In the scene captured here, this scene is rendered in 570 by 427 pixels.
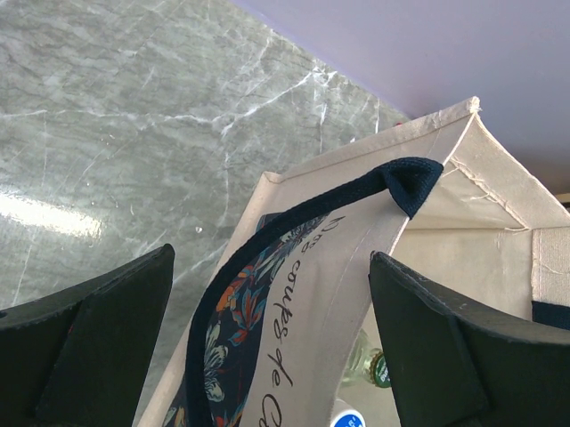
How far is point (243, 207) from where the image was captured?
402 millimetres

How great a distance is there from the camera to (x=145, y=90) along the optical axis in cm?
35.6

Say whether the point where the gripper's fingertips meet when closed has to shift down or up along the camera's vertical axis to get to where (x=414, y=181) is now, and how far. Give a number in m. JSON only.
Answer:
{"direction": "up", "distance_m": 0.035}

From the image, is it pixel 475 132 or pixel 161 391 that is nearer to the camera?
pixel 475 132

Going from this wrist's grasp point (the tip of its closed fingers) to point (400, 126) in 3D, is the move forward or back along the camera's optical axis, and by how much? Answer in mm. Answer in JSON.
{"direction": "forward", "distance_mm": 92}

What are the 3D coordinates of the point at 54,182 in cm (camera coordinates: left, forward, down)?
(20.6, 31.0, -3.0)

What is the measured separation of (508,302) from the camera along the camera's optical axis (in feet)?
0.899

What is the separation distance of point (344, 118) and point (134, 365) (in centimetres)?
44.2

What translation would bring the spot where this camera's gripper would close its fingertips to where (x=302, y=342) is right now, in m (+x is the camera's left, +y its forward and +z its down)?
(-0.015, 0.012, 0.041)

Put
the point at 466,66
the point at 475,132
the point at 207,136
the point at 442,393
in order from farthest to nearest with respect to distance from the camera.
the point at 466,66, the point at 207,136, the point at 475,132, the point at 442,393

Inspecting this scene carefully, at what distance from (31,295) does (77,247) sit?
5.3 centimetres

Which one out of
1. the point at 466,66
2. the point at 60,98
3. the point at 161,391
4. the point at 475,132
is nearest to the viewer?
the point at 475,132

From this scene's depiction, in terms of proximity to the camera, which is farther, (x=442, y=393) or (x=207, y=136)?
(x=207, y=136)

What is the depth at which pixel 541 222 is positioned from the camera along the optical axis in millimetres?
252

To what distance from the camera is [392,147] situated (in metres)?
0.247

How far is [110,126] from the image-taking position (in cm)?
33.7

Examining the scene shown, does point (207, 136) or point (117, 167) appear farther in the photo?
point (207, 136)

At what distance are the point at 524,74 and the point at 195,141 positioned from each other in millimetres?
418

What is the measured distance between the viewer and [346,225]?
0.184 m

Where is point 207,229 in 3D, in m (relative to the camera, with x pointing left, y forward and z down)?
(0.083, 0.378, 0.015)

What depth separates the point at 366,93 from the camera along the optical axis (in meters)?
0.518

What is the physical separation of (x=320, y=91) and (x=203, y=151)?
0.192 m

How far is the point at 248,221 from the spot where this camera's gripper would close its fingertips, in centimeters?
25.1

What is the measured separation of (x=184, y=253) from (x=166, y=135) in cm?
12.4

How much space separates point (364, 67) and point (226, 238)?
1.007 ft

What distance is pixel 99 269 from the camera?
323mm

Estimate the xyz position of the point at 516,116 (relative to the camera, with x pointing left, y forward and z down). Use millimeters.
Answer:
(-348, 516, -148)
